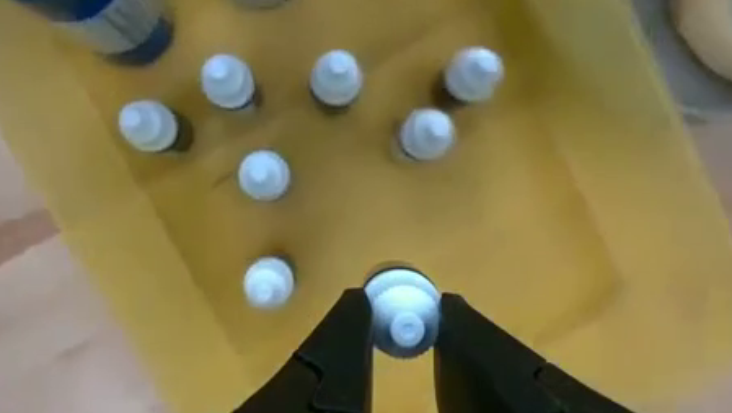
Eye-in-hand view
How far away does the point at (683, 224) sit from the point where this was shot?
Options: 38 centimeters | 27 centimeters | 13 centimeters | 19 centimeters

19 centimeters

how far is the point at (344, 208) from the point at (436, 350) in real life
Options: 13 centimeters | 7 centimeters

13 centimeters

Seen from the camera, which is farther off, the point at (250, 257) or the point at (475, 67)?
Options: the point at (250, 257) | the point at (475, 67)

the point at (250, 257)

